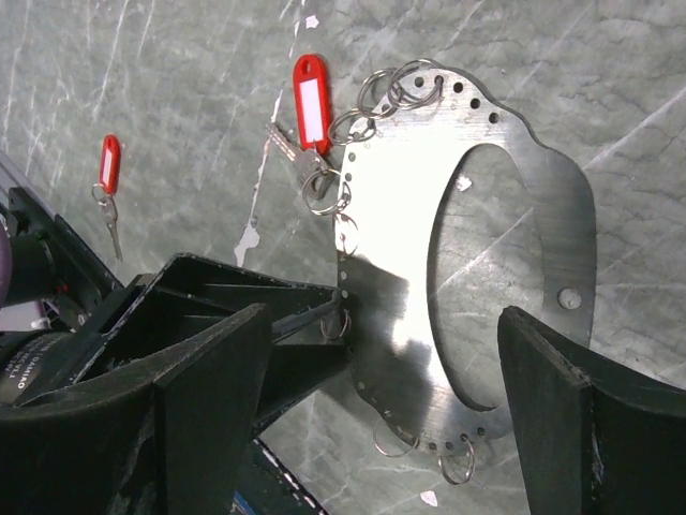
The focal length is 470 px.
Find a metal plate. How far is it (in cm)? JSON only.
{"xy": [399, 166], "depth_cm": 21.0}
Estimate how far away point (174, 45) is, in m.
0.290
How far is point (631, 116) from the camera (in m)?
0.155
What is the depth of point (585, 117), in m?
0.163
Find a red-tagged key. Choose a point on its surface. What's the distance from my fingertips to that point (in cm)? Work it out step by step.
Where the fingertips would meet: at (384, 314), depth ~ 14.9 cm
Red-tagged key: at (310, 75), depth ~ 22.6 cm
Forward = object depth - fingertip depth = 22.6 - 14.9 = 7.7 cm
Right of the fingertips ~ -3.9 cm
Down from the fingertips ~ -10.6 cm
Straight-line distance = sqrt(forward**2 + right**2 + down**2) = sqrt(7.7**2 + (-3.9)**2 + (-10.6)**2) = 13.7 cm
